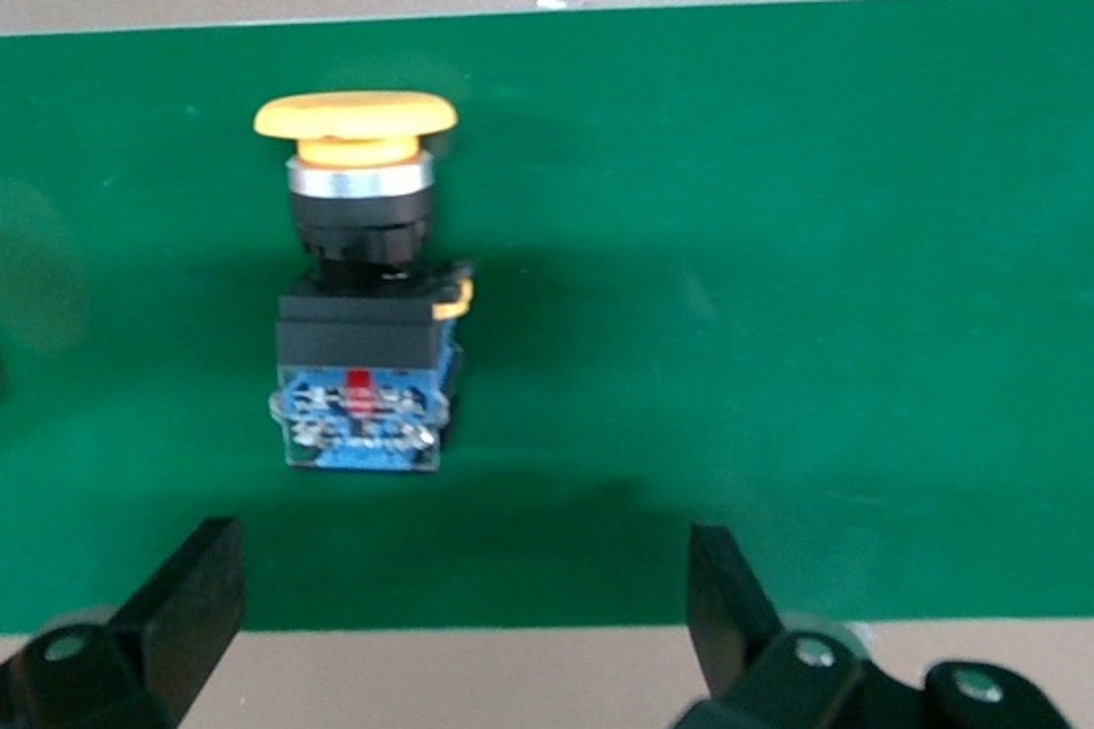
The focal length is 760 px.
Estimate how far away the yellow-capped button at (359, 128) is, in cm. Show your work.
Actual span: about 3.9 cm
Edges: (256, 128), (448, 128)
Apparent span = 448 - 256 = 192 px
Depth = focal length * actual span / apparent span = 760 * 3.9 / 192 = 15.4 cm
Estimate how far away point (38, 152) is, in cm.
17.1
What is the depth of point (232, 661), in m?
0.275
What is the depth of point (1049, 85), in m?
0.163
